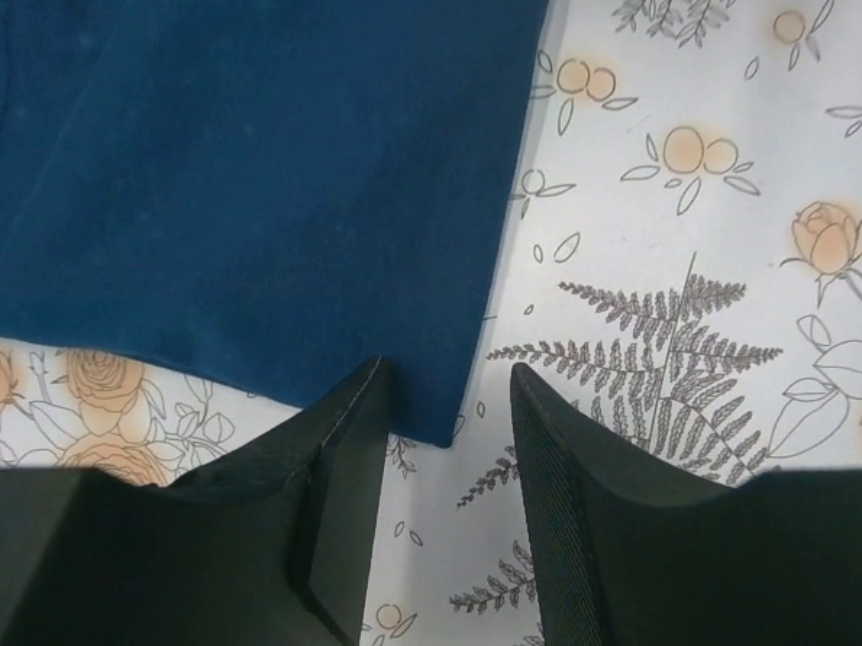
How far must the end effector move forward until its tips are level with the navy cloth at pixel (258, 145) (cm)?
Approx. 6cm.
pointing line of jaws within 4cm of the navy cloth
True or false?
False.
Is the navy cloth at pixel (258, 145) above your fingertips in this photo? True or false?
True.
